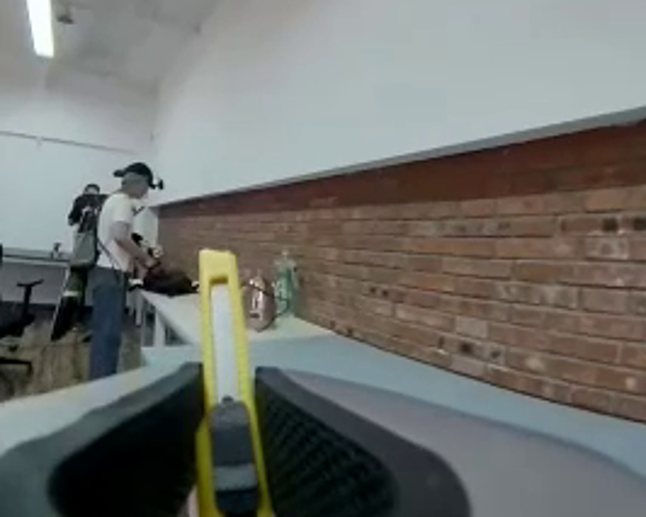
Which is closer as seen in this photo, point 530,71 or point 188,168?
point 530,71

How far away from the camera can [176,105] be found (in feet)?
11.249

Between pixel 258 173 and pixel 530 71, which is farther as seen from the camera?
pixel 258 173

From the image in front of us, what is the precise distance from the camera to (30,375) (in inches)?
77.64

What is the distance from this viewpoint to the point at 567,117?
0.728m

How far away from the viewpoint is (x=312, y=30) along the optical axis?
1.484 metres

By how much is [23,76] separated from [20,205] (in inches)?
65.31

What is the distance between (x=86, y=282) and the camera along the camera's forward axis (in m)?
1.886

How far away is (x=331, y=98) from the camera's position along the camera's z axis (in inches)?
54.47

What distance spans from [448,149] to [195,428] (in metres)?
1.048

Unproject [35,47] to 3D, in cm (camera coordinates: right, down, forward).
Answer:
(-288.9, -216.4, 266.6)

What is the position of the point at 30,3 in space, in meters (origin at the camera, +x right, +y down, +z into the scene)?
(-2.267, -2.046, 1.927)

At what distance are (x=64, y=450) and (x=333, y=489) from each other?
0.187 ft

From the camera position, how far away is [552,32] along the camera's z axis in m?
0.722

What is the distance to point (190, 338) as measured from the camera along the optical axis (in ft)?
4.367

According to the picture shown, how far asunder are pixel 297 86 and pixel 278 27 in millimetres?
483

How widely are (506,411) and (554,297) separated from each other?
0.948ft

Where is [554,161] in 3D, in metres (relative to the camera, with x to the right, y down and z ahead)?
(0.589, -0.221, 0.881)

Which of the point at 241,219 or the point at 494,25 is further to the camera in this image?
the point at 241,219

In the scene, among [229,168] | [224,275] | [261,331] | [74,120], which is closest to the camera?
[224,275]

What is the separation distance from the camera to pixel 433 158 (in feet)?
3.877

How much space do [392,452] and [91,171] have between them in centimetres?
477.5

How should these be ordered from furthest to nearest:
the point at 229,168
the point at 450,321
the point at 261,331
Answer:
the point at 229,168, the point at 261,331, the point at 450,321
